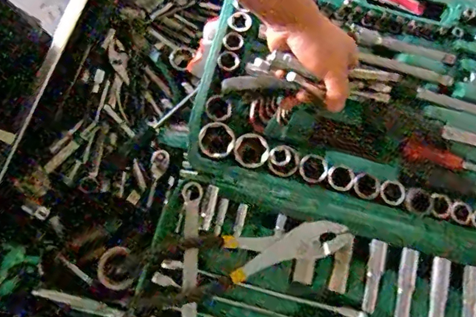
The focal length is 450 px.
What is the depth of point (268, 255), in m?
0.481
